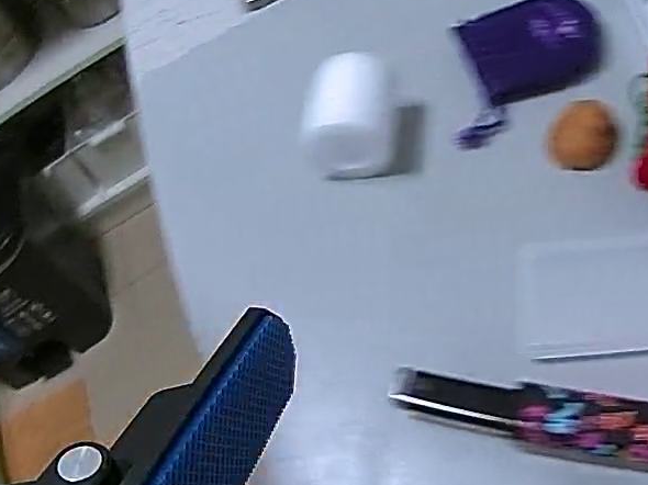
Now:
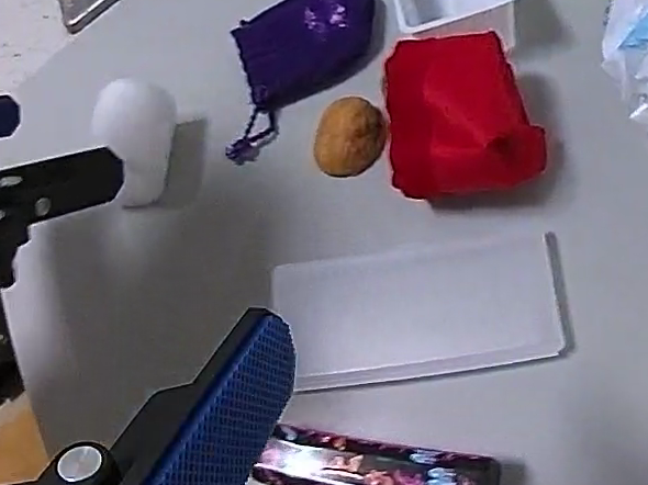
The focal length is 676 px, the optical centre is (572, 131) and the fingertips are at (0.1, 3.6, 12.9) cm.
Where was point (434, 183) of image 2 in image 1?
out of view
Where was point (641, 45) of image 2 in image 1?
out of view
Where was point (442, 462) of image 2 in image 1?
out of view
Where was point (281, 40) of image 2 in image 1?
[509, 41]
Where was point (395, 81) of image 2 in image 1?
out of view
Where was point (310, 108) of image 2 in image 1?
[541, 106]
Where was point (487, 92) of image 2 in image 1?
out of view
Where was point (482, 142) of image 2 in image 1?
out of view
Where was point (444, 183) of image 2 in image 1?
out of view
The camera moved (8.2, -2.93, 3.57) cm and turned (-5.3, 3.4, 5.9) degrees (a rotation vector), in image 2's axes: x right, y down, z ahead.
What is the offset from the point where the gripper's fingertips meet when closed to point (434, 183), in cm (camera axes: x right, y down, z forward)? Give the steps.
Match in image 1: out of view, so can't triangulate
Estimated depth ≈ 24.0 cm
Right of the camera = (x − centre x) × depth / focal length = (434 − 572) × 24.0 / 676 = -4.9 cm
Down from the camera = (y − centre y) × depth / focal length = (183 − 131) × 24.0 / 676 = 1.8 cm
From the fingertips = (right, down, depth) − fingertips = (-4.9, 1.8, 24.0) − (0.1, 3.6, 12.9) = (-5.0, -1.8, 11.1) cm
Between the fingers? no
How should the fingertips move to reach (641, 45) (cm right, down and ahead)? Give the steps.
Match in image 1: out of view, so can't triangulate
Estimated depth ≈ 23.8 cm
Right of the camera = (x − centre x) × depth / focal length = (641 − 572) × 23.8 / 676 = 2.4 cm
Down from the camera = (y − centre y) × depth / focal length = (45 − 131) × 23.8 / 676 = -3.0 cm
From the fingertips = (right, down, depth) − fingertips = (2.4, -3.0, 23.8) − (0.1, 3.6, 12.9) = (2.3, -6.6, 10.9) cm
Between the fingers? no
